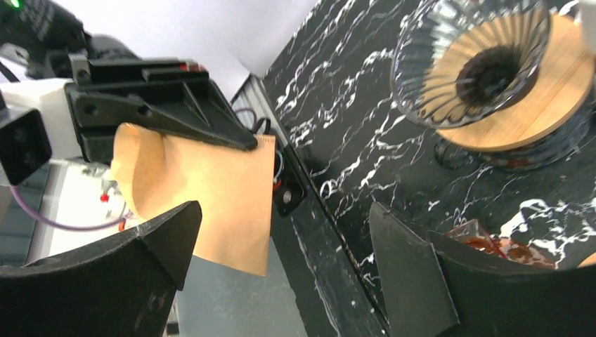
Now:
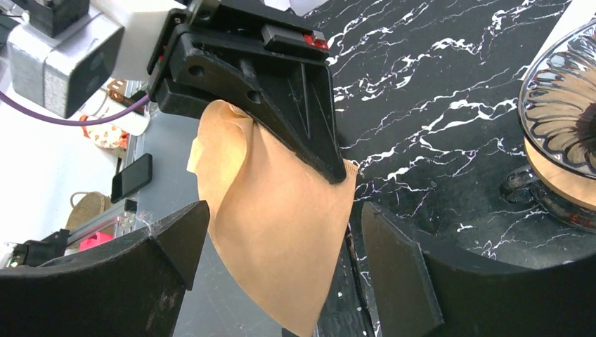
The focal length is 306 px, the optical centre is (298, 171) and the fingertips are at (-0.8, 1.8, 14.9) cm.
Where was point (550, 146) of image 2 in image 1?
[436, 119]
